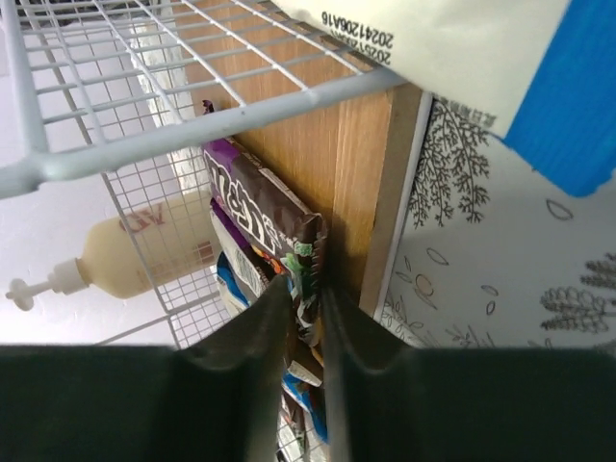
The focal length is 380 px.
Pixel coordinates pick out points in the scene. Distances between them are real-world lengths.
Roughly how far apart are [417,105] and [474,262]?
0.138 ft

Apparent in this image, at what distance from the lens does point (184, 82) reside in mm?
302

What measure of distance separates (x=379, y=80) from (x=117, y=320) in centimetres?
63.4

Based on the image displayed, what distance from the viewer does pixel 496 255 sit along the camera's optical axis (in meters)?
0.09

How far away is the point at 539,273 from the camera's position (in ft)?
0.27

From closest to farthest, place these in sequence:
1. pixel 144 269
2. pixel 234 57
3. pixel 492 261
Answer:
pixel 492 261 → pixel 234 57 → pixel 144 269

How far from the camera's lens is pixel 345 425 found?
60mm

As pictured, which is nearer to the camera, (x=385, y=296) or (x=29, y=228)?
(x=385, y=296)

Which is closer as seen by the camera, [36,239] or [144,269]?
[144,269]

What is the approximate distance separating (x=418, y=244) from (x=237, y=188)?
8.5cm

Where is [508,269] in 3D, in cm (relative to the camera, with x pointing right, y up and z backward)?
(4.7, -0.8, -8.8)

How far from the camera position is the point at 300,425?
0.24 meters

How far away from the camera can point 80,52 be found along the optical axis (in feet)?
1.73

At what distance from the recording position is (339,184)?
116mm

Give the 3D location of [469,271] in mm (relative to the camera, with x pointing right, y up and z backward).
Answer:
(42, -10, -99)

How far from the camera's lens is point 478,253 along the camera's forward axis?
94 millimetres

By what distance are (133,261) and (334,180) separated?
273 millimetres
